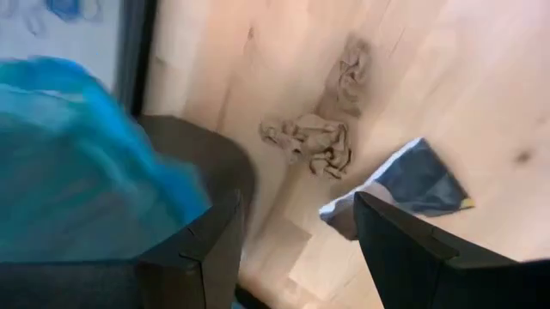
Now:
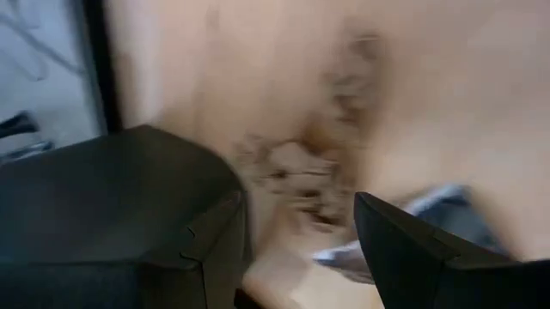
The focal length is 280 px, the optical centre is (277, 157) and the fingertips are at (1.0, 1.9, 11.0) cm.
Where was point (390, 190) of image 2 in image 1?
[377, 149]
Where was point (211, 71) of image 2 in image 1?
[242, 73]
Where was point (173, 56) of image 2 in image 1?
[209, 61]
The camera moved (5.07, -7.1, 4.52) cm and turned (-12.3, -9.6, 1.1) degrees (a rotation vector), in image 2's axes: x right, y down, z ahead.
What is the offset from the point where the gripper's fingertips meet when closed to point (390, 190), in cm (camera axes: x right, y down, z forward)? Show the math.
Match in image 1: (377, 149)
Lens distortion: small
Corrected for the turn = (377, 149) rotated by (12.3, 9.6, -1.1) degrees = (438, 82)
Shift in y = 82 − 190 = -108 px
Pixels from centre = 82 − 157 = -75 px
Depth = (focal length × move down − pixels from centre × move ahead) / shift = (280 × (-7.1) − (-75) × 4.52) / (-108) = (-1988 − (-339)) / (-108) = -1649 / (-108) = 15.3 cm
Right of the camera = (x − centre x) × depth / focal length = (390 − 277) × 15.3 / 280 = 6.2 cm
Down from the camera = (y − centre y) × depth / focal length = (190 − 157) × 15.3 / 280 = 1.8 cm
Offset = (right, down, depth) − fingertips = (6.2, 1.8, 15.3) − (1.0, 1.9, 11.0) = (5.2, -0.1, 4.3) cm
Between the fingers? no
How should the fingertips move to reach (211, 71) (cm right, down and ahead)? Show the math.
Match in image 1: (242, 73)
Lens distortion: small
Corrected for the turn = (242, 73) rotated by (12.3, 9.6, -1.1) degrees = (286, 3)
Shift in x = 286 − 211 = 75 px
Pixels from centre = 286 − 277 = 9 px
Depth = (focal length × move right − pixels from centre × move ahead) / shift = (280 × 5.07 − 9 × 4.52) / 75 = (1419.6 − 40.68) / 75 = 1378.92 / 75 = 18.4 cm
Right of the camera = (x − centre x) × depth / focal length = (211 − 277) × 18.4 / 280 = -4.3 cm
Down from the camera = (y − centre y) × depth / focal length = (71 − 157) × 18.4 / 280 = -5.7 cm
Offset = (right, down, depth) − fingertips = (-4.3, -5.7, 18.4) − (1.0, 1.9, 11.0) = (-5.3, -7.6, 7.4) cm
Between the fingers? no
